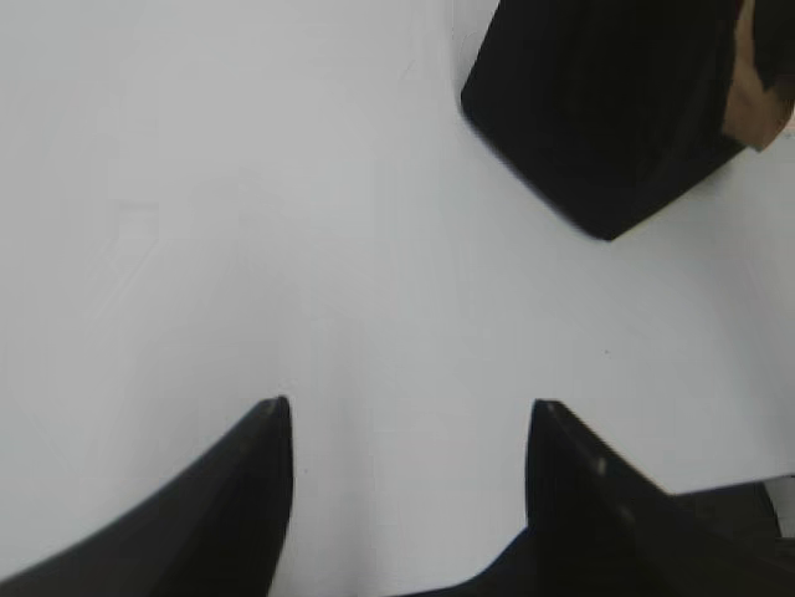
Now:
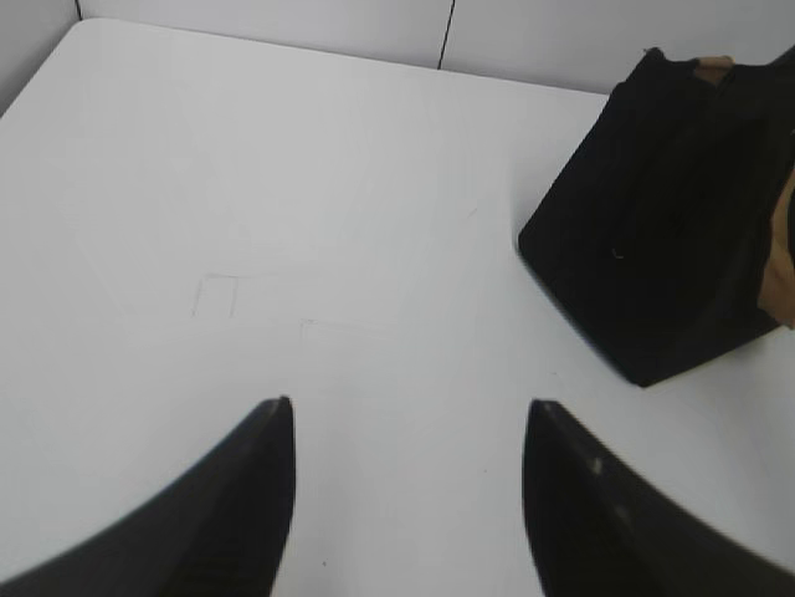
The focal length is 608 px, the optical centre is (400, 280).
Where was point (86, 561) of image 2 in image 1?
on the gripper
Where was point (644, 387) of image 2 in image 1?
[609, 240]
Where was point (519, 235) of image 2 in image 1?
[462, 93]
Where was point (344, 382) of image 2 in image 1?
[294, 296]
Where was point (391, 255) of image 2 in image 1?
[323, 143]
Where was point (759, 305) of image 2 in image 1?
[724, 131]
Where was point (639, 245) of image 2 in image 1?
[589, 87]
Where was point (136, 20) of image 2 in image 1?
out of view
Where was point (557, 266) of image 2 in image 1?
[505, 124]
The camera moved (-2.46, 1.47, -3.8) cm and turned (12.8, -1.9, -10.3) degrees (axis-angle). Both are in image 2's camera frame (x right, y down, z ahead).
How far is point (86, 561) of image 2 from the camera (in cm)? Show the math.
In image 1: it moves with the camera, so can't triangulate
Depth by eye ~ 6.8 cm
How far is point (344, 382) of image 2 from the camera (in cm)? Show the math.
In image 1: (294, 296)
Lens distortion: small
With the camera's turn undone = (294, 296) rotated by (-12.8, 1.9, 10.3) degrees = (298, 416)
Parallax in x = 298 - 344 = -46 px
Pixels from centre = 298 - 400 = -102 px
Depth = (focal length * move right - pixels from centre * move ahead) / parallax = (608 * (-2.46) - (-102) * (-3.8)) / (-46) = (-1495.68 - 387.6) / (-46) = -1883.28 / (-46) = 40.9 cm
